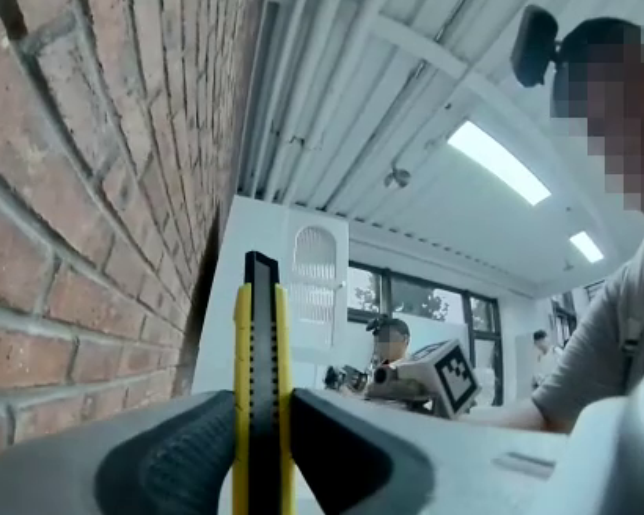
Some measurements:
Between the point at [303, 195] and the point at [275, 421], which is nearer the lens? Pretty sure it's the point at [275, 421].
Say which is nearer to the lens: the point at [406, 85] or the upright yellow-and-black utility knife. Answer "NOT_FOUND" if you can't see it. The upright yellow-and-black utility knife is closer to the camera.
